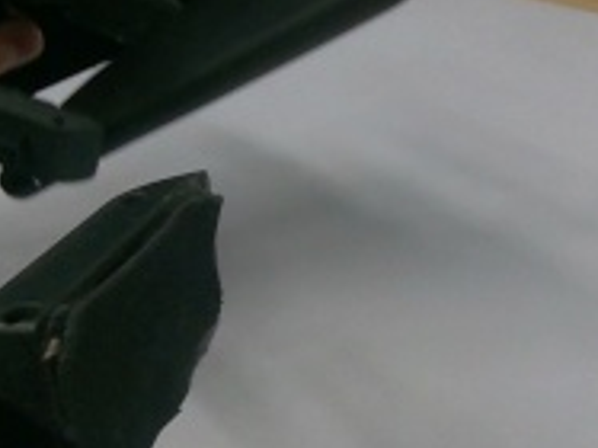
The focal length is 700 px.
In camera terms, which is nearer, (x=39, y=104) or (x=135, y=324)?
(x=135, y=324)

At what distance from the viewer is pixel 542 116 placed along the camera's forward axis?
1.222 ft

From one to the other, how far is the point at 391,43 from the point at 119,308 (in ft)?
1.453

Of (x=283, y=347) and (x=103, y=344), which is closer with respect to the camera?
(x=103, y=344)

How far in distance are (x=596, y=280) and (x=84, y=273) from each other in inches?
9.77

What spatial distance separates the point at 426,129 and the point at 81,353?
343 millimetres

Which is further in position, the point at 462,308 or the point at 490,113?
the point at 490,113

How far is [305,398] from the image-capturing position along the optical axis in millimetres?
278

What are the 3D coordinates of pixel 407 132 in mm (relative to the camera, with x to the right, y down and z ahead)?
(63, -53, 396)

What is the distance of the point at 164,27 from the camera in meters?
0.243

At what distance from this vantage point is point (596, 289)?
272mm

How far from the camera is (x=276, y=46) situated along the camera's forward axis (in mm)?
196

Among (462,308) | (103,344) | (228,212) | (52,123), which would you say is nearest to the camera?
(103,344)

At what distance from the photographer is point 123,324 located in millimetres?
77

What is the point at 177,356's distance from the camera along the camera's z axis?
0.089 meters

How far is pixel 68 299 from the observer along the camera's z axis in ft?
0.232

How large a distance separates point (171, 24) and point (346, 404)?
0.495 feet

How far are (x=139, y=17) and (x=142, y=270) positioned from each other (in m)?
0.222

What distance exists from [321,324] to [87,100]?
12.9 centimetres

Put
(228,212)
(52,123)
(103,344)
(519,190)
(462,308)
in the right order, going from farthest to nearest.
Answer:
(228,212) → (519,190) → (462,308) → (52,123) → (103,344)

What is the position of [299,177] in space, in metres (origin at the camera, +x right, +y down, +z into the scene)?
(0.001, -0.026, 0.393)

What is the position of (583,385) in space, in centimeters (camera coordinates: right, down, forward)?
(10.3, 5.9, 24.2)

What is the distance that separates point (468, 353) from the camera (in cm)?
26.9
